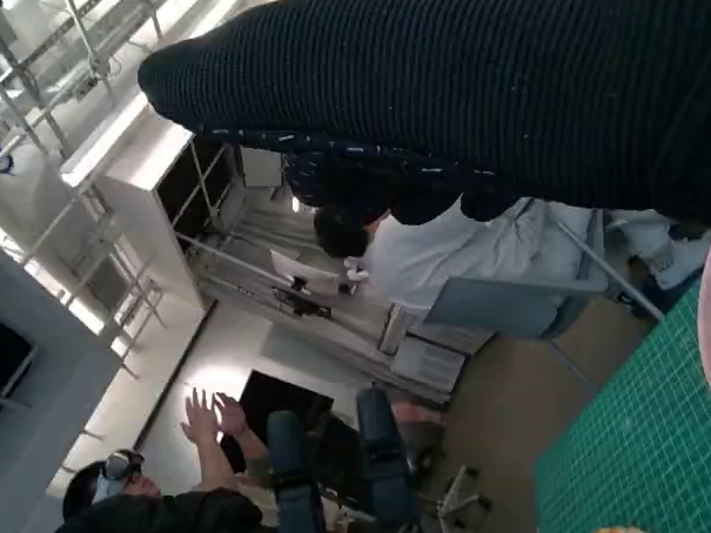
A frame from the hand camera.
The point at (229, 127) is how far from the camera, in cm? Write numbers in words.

Nine centimetres

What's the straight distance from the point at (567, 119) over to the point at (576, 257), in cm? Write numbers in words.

One hundred twenty-four centimetres

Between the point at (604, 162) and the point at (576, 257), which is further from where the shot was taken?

The point at (576, 257)

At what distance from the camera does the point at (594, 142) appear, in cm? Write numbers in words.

Seven centimetres

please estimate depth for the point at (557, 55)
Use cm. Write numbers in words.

Seven centimetres

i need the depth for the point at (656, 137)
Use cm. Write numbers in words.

Seven centimetres

